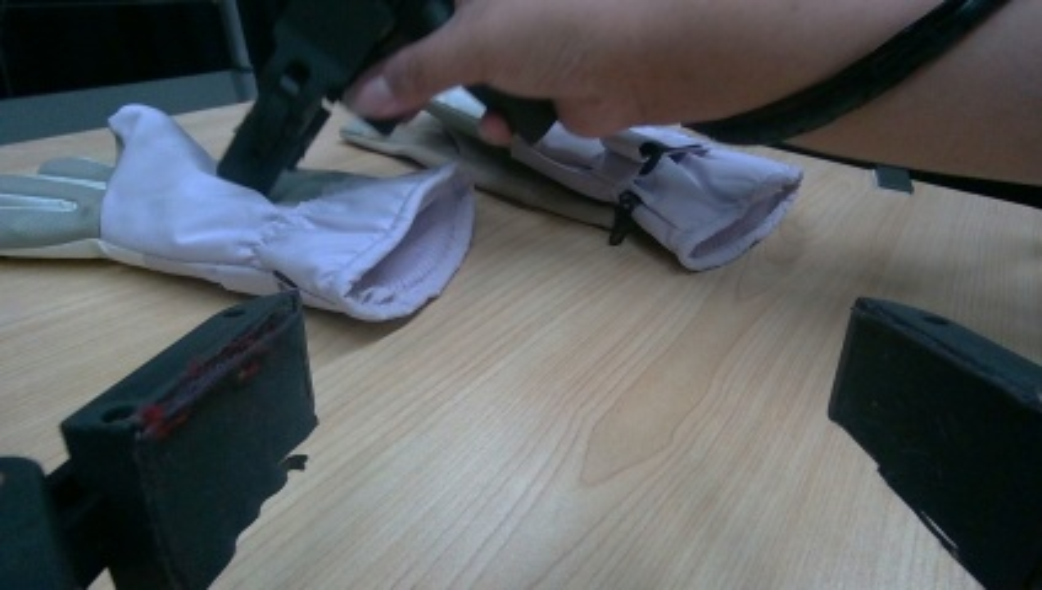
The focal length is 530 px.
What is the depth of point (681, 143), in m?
0.28
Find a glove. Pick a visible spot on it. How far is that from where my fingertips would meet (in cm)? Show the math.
Where the fingertips would meet: at (569, 325), depth ≈ 11.2 cm
Glove: at (360, 239), depth ≈ 20.7 cm
Forward = object depth - fingertip depth = 20.7 - 11.2 = 9.5 cm
Right of the fingertips ≈ -7.2 cm
Down from the fingertips ≈ -2.8 cm
Distance = sqrt(forward^2 + right^2 + down^2) = sqrt(9.5^2 + (-7.2)^2 + (-2.8)^2) = 12.2 cm
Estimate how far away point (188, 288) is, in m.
0.23
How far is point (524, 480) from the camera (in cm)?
15.5
